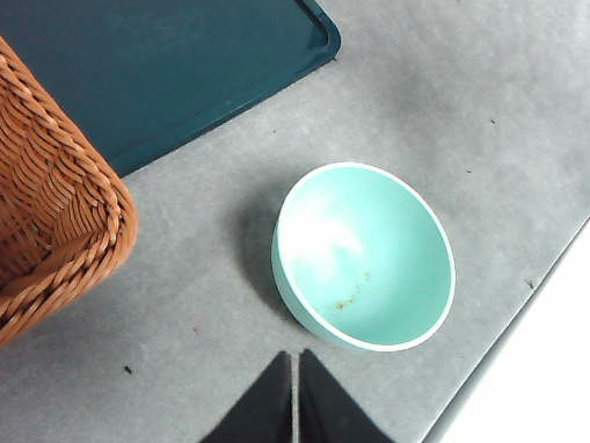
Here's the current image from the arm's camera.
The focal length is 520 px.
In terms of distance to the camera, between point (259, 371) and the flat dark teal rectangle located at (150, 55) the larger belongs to the flat dark teal rectangle located at (150, 55).
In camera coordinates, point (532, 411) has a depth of 38.2 cm.
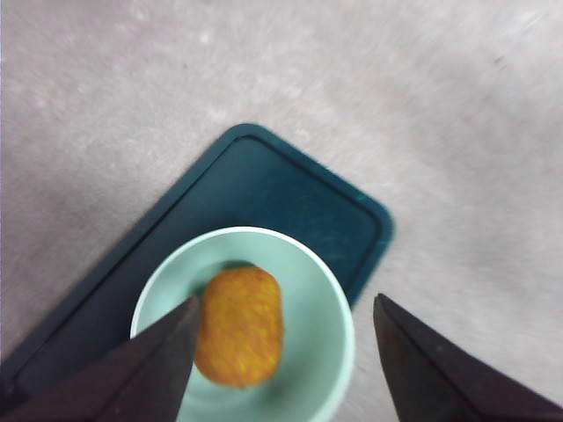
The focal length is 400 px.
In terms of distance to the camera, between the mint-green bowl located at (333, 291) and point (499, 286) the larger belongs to point (499, 286).
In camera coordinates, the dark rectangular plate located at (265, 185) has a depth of 32.4 cm.
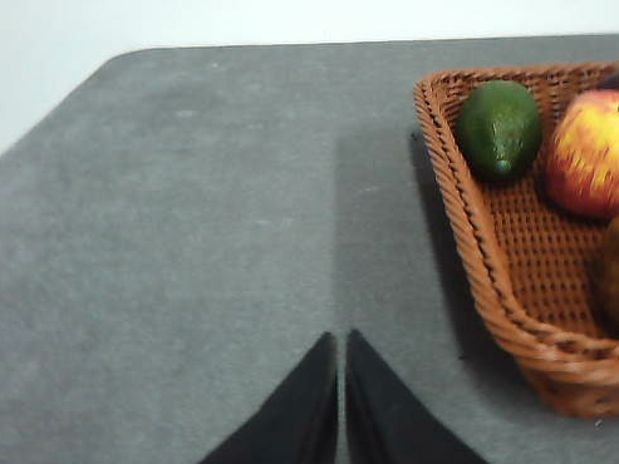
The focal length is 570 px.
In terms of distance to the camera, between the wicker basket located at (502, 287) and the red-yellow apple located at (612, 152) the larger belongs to the red-yellow apple.
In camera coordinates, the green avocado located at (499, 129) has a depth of 34.8 cm.
